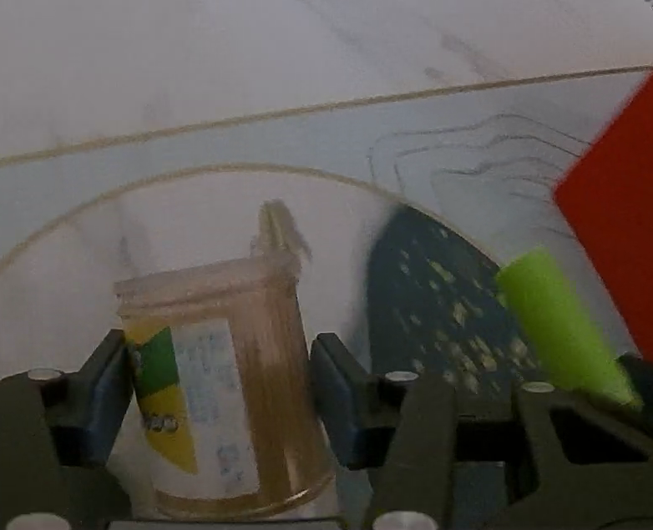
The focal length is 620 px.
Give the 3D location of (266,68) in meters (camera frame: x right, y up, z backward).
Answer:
(-0.025, 0.086, -0.264)

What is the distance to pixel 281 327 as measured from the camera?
128 mm

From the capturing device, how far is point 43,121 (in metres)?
0.215

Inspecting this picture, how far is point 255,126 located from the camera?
0.807ft

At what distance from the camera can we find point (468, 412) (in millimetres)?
100

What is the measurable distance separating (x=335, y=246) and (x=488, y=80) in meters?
0.145

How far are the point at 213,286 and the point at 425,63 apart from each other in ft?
0.709

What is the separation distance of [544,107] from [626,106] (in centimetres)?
8.6

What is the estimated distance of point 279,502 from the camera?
0.124 meters

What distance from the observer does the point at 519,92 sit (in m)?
0.314

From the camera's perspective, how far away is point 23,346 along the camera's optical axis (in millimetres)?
174

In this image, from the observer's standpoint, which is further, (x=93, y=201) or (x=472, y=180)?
(x=472, y=180)

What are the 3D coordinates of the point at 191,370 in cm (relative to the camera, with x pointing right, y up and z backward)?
(-2.6, -2.1, -12.1)

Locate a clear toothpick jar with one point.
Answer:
(229, 391)

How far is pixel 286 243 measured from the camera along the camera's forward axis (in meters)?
0.224

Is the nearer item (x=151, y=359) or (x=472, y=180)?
(x=151, y=359)

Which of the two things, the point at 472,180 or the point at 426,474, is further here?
the point at 472,180

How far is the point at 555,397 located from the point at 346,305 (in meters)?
0.125
